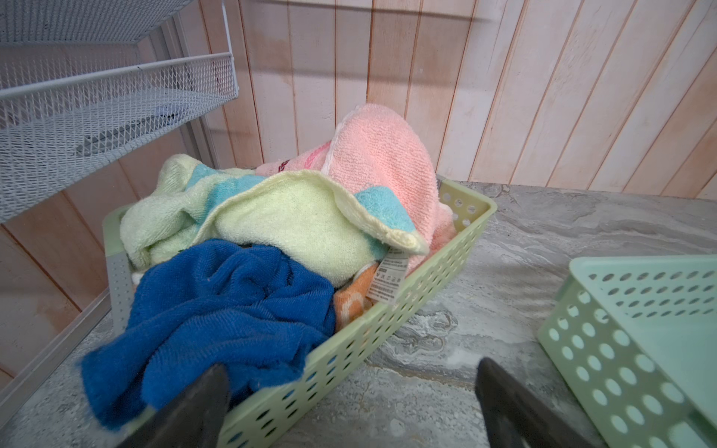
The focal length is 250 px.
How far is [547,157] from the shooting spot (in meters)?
0.445

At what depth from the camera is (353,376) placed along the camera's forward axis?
0.656 feet

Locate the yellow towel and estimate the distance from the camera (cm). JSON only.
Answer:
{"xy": [295, 221], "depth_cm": 17.1}

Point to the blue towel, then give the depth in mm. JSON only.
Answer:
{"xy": [232, 310], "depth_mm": 121}

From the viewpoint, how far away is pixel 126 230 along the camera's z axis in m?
0.177

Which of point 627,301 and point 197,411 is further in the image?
point 627,301

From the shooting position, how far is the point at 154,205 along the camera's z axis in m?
0.175

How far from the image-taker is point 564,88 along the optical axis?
0.390m

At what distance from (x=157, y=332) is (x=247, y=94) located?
408 millimetres

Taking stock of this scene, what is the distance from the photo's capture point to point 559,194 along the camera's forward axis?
1.449 feet

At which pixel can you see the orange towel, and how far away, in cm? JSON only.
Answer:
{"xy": [350, 307], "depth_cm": 15.6}

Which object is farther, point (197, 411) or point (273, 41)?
point (273, 41)

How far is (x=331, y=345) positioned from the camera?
13.4 centimetres

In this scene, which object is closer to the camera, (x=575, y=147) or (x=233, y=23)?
(x=233, y=23)

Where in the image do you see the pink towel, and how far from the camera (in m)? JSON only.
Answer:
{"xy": [383, 155], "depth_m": 0.209}

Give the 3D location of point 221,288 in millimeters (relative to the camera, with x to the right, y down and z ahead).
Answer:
(-72, 30, 140)

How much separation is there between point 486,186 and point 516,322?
0.276 metres

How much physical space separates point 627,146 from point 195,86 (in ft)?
2.169

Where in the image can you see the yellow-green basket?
[426,282]

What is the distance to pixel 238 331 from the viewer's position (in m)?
0.114

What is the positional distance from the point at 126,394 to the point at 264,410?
5.7 centimetres

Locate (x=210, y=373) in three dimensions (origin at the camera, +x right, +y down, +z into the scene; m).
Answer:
(-0.048, 0.046, 0.086)
